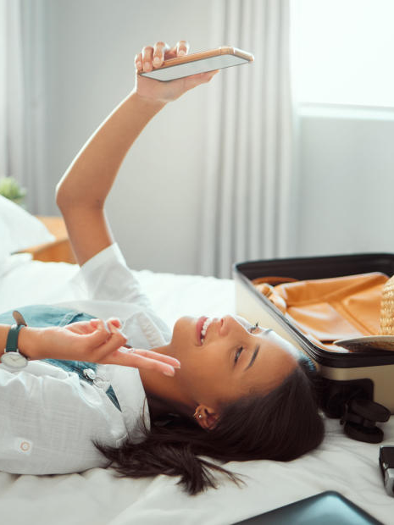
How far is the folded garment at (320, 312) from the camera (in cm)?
133.9
